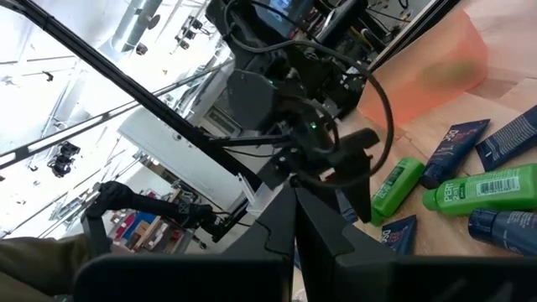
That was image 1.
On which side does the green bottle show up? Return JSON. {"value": "right"}
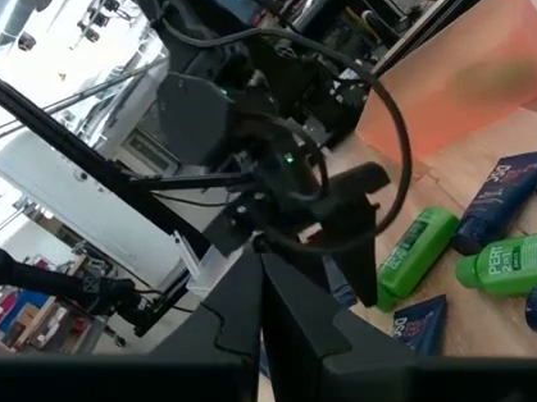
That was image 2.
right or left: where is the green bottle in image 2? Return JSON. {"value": "right"}
